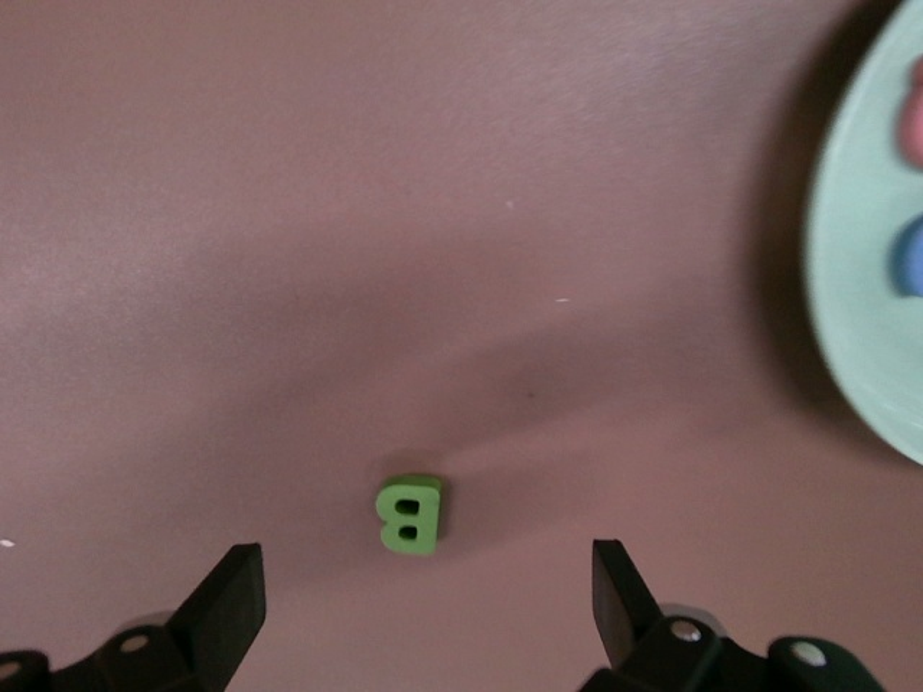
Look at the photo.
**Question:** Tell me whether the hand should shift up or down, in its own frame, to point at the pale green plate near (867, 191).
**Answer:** up

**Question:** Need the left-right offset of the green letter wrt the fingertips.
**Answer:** left: 1.0 cm

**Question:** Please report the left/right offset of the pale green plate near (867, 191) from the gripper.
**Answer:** right: 14.8 cm

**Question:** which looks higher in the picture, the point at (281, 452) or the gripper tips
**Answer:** the point at (281, 452)

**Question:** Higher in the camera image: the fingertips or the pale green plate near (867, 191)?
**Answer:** the pale green plate near (867, 191)

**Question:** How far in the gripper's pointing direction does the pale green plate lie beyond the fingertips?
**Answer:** 3.5 cm

